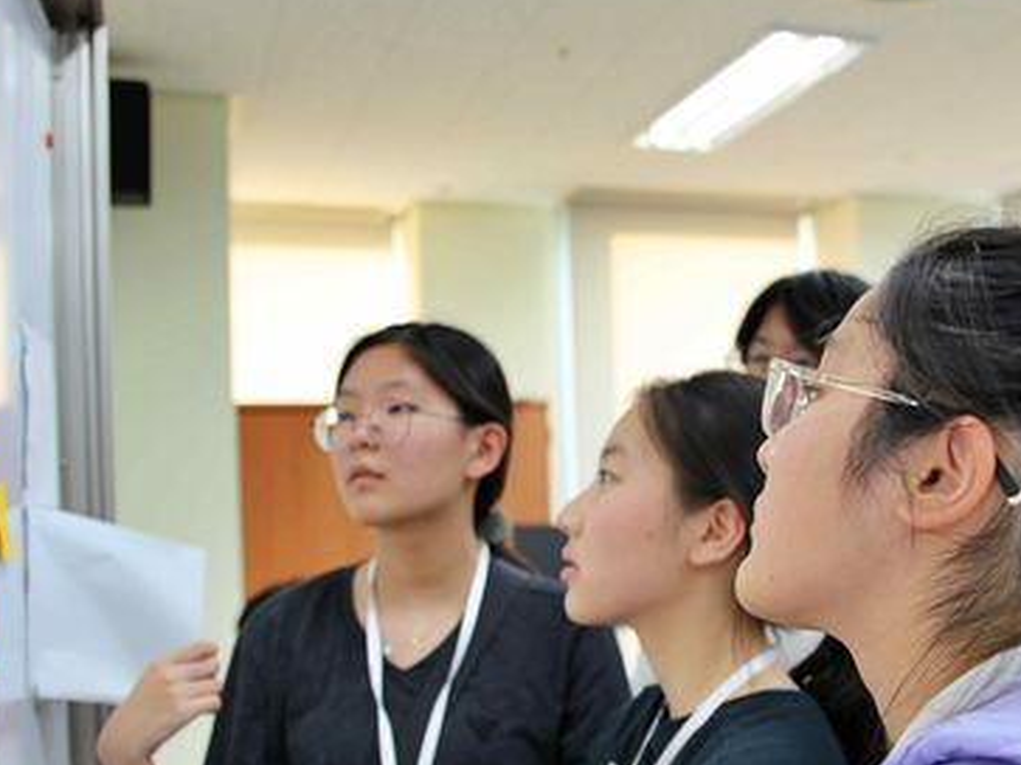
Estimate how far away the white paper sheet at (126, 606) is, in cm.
157.2
